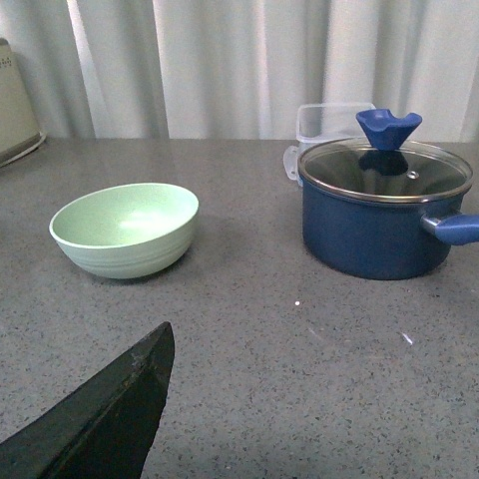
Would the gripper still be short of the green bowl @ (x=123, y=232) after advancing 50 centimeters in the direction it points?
nope

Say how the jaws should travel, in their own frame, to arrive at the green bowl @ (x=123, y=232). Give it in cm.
19.8 to the left, then 13.5 down, then 30.5 forward

